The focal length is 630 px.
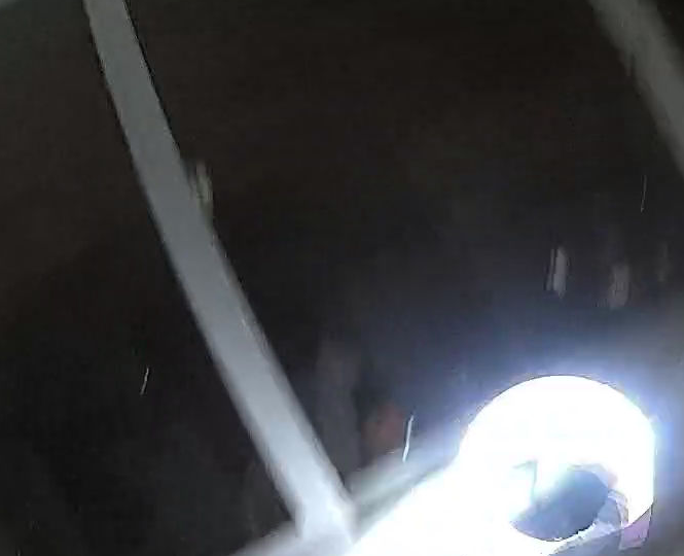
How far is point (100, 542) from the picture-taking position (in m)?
0.79

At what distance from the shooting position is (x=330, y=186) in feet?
3.06

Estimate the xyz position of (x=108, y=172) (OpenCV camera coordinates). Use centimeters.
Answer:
(-35.5, -17.4, 91.0)

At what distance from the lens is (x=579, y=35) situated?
3.328 feet

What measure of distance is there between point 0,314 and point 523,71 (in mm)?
879

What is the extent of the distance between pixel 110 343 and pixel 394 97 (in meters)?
0.54

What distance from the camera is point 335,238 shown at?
914mm

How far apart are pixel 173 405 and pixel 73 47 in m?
0.62

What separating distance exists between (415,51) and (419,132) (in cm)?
14.9

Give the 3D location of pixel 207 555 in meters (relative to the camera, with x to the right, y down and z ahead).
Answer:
(-0.195, 0.350, 0.781)

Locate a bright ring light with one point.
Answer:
[558,464]

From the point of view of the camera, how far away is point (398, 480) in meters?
0.81

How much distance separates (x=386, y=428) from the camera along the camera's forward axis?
848 millimetres

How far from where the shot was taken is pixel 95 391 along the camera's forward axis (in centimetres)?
83.5

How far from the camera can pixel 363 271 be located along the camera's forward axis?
0.90m
